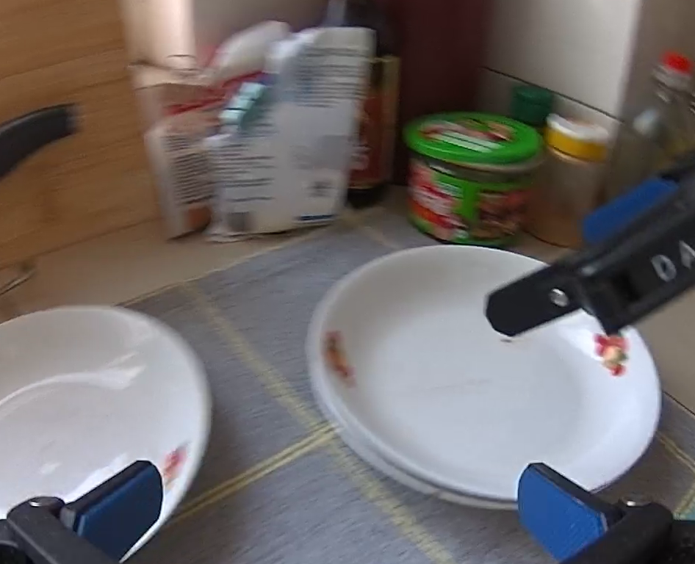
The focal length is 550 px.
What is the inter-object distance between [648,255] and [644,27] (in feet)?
1.140

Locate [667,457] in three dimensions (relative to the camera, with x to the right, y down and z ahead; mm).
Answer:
(176, 92, 252)

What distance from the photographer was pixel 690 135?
364mm

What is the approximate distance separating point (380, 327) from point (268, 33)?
0.844 feet

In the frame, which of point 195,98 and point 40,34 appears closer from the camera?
point 40,34

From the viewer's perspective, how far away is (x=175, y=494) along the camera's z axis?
0.198 m

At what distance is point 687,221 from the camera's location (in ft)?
0.399

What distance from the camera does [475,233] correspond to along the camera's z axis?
403mm

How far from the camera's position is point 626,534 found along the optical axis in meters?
0.076

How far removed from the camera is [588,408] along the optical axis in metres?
0.270

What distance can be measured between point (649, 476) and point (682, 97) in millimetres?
282

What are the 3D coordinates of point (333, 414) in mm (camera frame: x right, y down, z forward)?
(-6, 59, 238)

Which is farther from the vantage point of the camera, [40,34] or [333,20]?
[333,20]

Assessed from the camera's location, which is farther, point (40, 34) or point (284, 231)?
point (284, 231)

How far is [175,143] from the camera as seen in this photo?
0.389 m

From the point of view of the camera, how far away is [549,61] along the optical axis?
43.6 centimetres

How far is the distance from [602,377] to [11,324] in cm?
33.9

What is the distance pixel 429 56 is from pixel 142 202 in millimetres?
263

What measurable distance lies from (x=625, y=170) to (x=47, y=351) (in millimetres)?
430

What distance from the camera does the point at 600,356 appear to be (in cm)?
28.6

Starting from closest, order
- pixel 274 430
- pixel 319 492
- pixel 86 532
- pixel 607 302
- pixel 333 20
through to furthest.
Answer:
pixel 86 532
pixel 607 302
pixel 319 492
pixel 274 430
pixel 333 20

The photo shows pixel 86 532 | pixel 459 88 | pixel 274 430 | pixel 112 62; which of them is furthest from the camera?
pixel 459 88

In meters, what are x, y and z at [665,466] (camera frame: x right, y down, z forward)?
(0.172, 0.095, 0.247)
